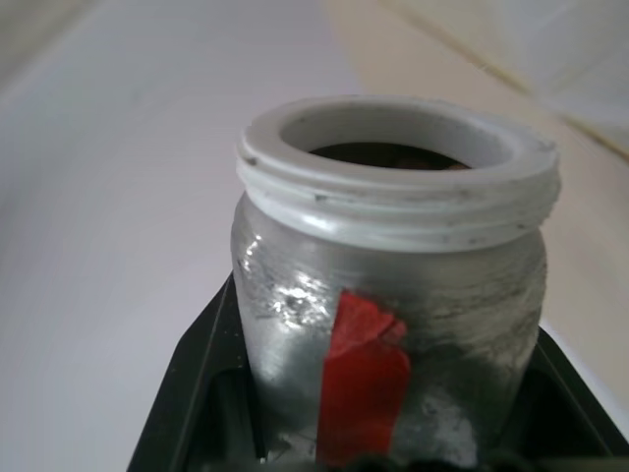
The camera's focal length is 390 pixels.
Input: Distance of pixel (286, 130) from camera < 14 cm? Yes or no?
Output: yes
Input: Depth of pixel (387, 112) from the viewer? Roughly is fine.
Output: 7 cm
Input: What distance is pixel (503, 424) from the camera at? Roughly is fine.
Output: 6 cm
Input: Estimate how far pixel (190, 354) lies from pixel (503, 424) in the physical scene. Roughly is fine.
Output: 5 cm
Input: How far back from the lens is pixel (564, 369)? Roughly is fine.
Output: 6 cm
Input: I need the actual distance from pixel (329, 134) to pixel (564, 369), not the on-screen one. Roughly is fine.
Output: 6 cm
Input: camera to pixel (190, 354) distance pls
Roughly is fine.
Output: 6 cm
